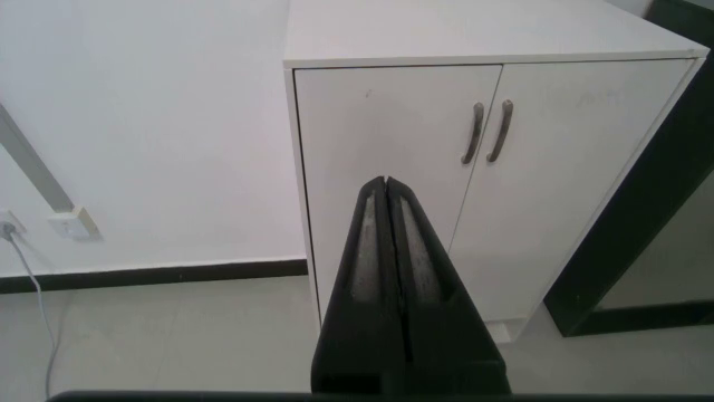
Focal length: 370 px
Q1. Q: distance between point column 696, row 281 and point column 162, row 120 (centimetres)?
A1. 126.4 centimetres.

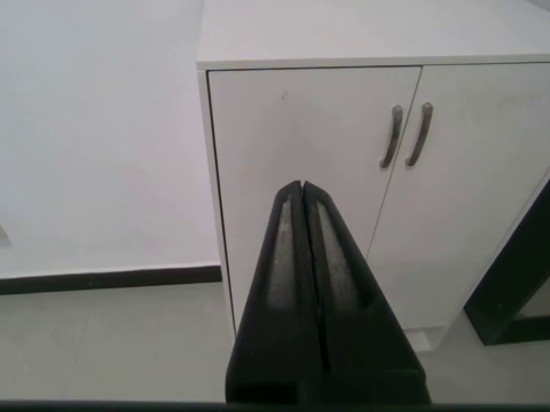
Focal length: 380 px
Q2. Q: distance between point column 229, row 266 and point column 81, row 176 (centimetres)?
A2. 42.7 centimetres.

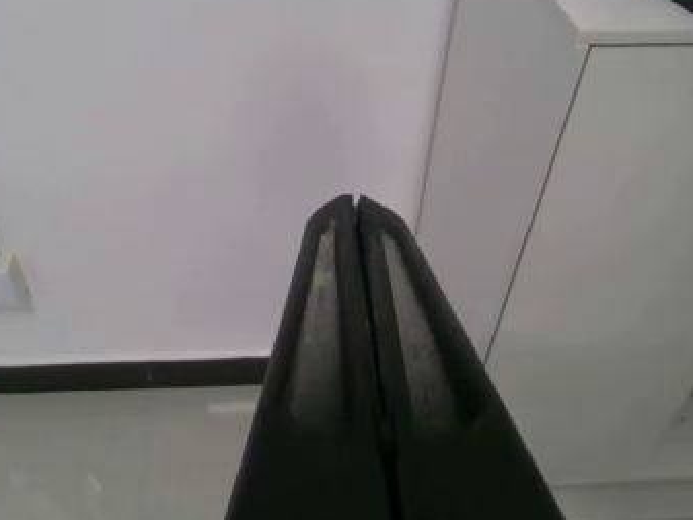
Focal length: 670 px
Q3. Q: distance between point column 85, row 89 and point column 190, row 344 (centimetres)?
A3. 45.5 centimetres.

